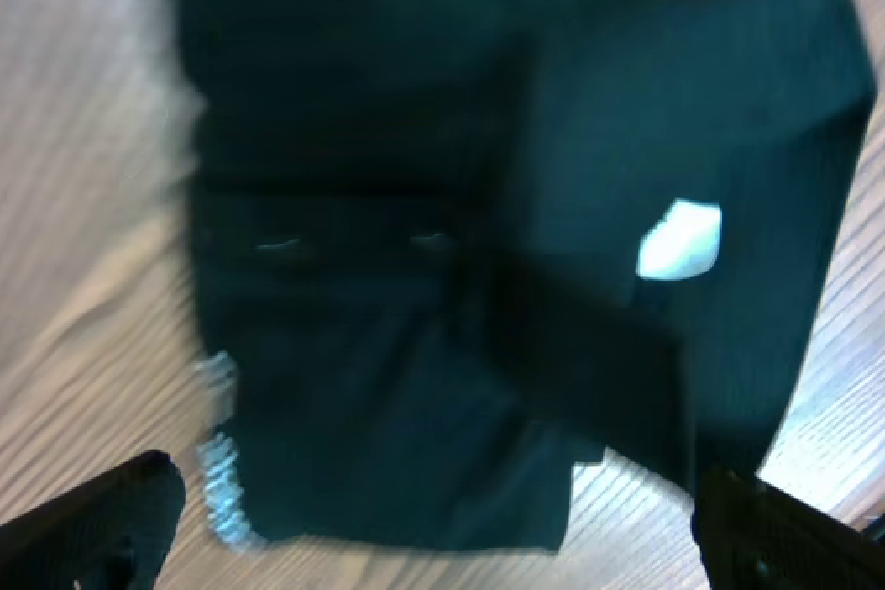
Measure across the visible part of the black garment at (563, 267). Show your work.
Physical span: about 25.6 cm
Edge pixels: (195, 267), (825, 267)
Span in pixels = 825 - 195 = 630 px
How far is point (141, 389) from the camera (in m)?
0.222
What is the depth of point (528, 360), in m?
0.209
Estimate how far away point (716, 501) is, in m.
0.089
